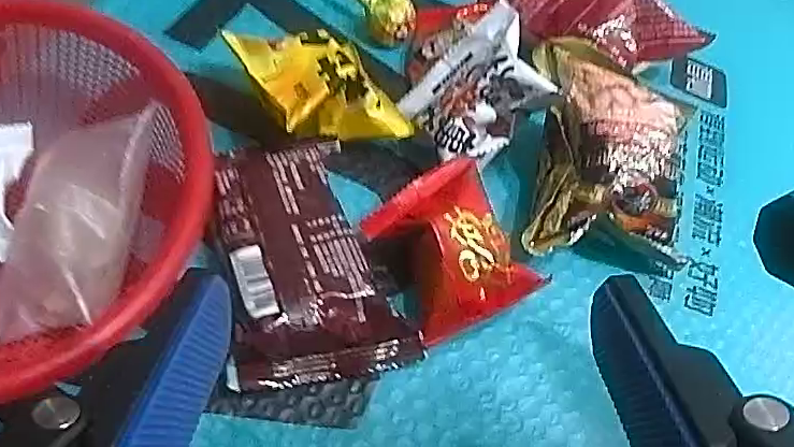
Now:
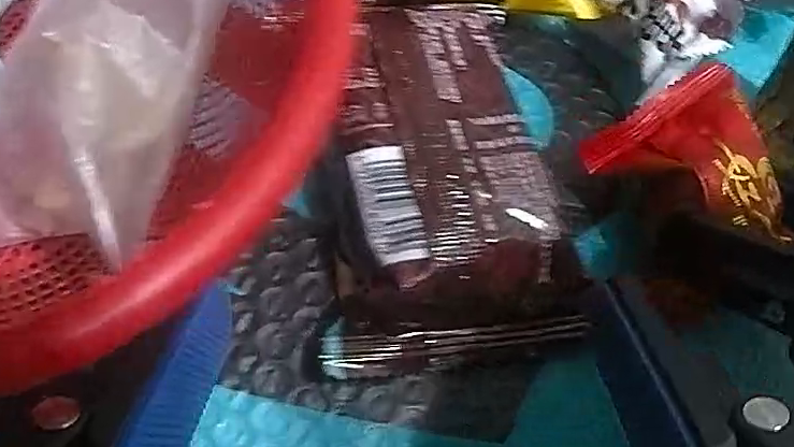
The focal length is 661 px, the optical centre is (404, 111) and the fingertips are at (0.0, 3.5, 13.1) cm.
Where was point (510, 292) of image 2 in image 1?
[340, 329]
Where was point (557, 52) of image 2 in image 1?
[388, 162]
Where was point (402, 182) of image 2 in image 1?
[261, 267]
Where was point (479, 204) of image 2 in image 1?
[311, 275]
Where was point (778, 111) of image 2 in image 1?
[557, 179]
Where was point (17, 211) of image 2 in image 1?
[34, 314]
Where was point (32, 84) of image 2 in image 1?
[33, 236]
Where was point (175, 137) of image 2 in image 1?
[120, 258]
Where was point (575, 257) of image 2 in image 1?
[384, 302]
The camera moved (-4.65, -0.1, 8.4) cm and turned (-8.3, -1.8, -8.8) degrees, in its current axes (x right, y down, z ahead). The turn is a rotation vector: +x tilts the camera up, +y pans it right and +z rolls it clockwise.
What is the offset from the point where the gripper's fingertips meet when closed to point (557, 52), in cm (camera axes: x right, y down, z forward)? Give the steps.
Same point in image 1: (388, 162)
Lens distortion: small
With the camera's turn undone = (388, 162) rotated by (8.3, 1.8, 8.8) degrees = (408, 65)
Disparity in x = 408 - 557 = -149 px
Pixels from centre = 408 - 404 = 4 px
Depth = (focal length · move right - pixels from centre · move ahead) / disparity = (661 · (-4.65) - 4 · 8.4) / (-149) = (-3073.65 - 33.6) / (-149) = -3107.25 / (-149) = 20.9 cm
Right of the camera = (x - centre x) · depth / focal length = (557 - 404) · 20.9 / 661 = 4.8 cm
Down from the camera = (y - centre y) · depth / focal length = (52 - 111) · 20.9 / 661 = -1.9 cm
Offset = (right, down, depth) - fingertips = (4.8, -1.9, 20.9) - (0.0, 3.5, 13.1) = (4.8, -5.4, 7.8) cm
Between the fingers? no
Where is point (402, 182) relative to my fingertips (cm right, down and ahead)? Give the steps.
Same point in image 1: (261, 267)
Lens distortion: small
With the camera's turn undone = (261, 267) rotated by (8.3, 1.8, 8.8) degrees = (271, 147)
Disparity in x = 271 - 402 = -131 px
Pixels from centre = 271 - 404 = -133 px
Depth = (focal length · move right - pixels from centre · move ahead) / disparity = (661 · (-4.65) - (-133) · 8.4) / (-131) = (-3073.65 - (-1117.2)) / (-131) = -1956.45 / (-131) = 14.9 cm
Right of the camera = (x - centre x) · depth / focal length = (402 - 404) · 14.9 / 661 = 0.0 cm
Down from the camera = (y - centre y) · depth / focal length = (182 - 111) · 14.9 / 661 = 1.6 cm
Offset = (right, down, depth) - fingertips = (0.0, 1.6, 14.9) - (0.0, 3.5, 13.1) = (0.0, -1.9, 1.8) cm
Between the fingers? no
